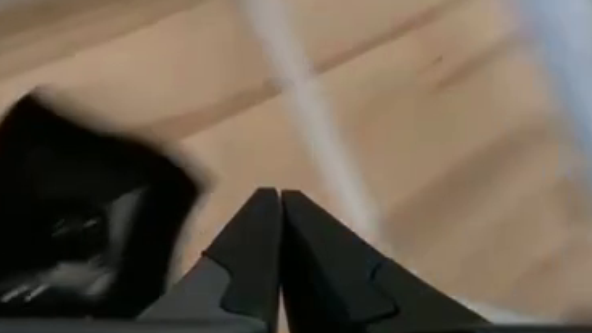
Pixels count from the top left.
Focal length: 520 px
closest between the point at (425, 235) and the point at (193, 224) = point at (193, 224)
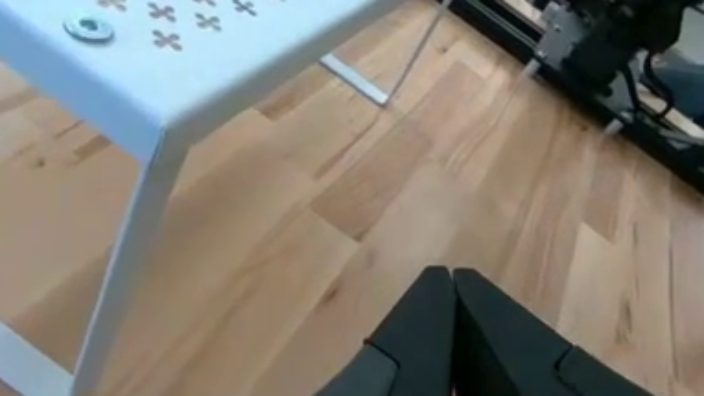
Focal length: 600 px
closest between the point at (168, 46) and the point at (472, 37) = point at (168, 46)
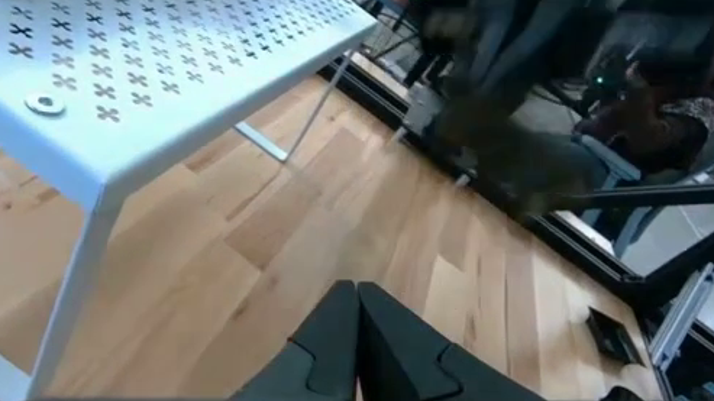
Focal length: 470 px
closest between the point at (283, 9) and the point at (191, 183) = point at (283, 9)
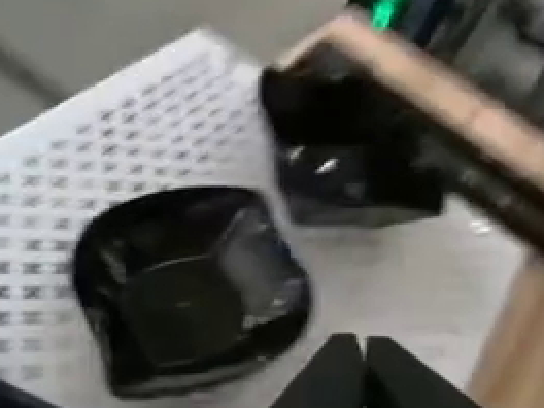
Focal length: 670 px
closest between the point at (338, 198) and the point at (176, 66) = point at (338, 198)
